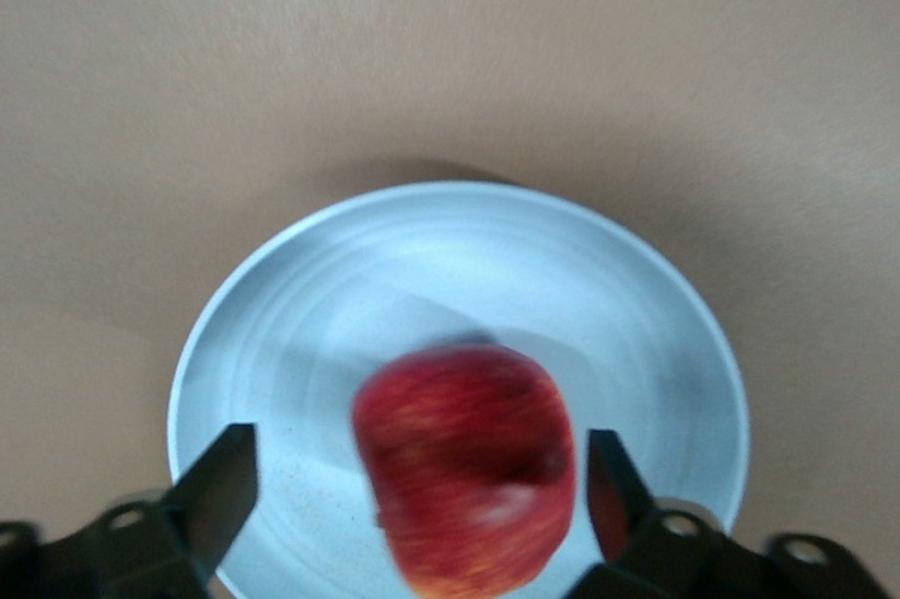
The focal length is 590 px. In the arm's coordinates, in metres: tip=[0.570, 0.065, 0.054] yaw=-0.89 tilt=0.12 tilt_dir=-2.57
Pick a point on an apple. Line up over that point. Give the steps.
Apple: at (462, 426)
Going straight down, the gripper lands at: (424, 450)
Error right in the image ≈ 0.011 m
Error up in the image ≈ 0.006 m
Image right, in the arm's axes = (cos(yaw), sin(yaw)) = (cos(-0.89), sin(-0.89)) = (0.629, -0.777)
Image up, in the arm's axes = (-sin(yaw), cos(yaw)) = (0.777, 0.629)
Move = error right × image right + error up × image up = 0.011 × (0.629, -0.777) + 0.006 × (0.777, 0.629) = (0.012, -0.005) m
Goal = tip + move = (0.570, 0.065) + (0.012, -0.005) = (0.582, 0.060) m
Length of the move = √(0.012² + (-0.005)²) = 0.013 m
Lined up before moving (within 0.02 m)? 0.013 < 0.02, so yes
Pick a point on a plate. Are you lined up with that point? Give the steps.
Plate: at (396, 271)
Going straight down, the gripper lands at: (424, 450)
Error right in the image ≈ -0.012 m
Error up in the image ≈ 0.043 m
Image right, in the arm's axes = (cos(yaw), sin(yaw)) = (cos(-0.89), sin(-0.89)) = (0.629, -0.777)
Image up, in the arm's axes = (-sin(yaw), cos(yaw)) = (0.777, 0.629)
Move = error right × image right + error up × image up = -0.012 × (0.629, -0.777) + 0.043 × (0.777, 0.629) = (0.026, 0.036) m
Goal = tip + move = (0.570, 0.065) + (0.026, 0.036) = (0.596, 0.101) m
Length of the move = √(0.026² + 0.036²) = 0.044 m
Lined up (within 0.02 m)? 0.044 ≥ 0.02, so no
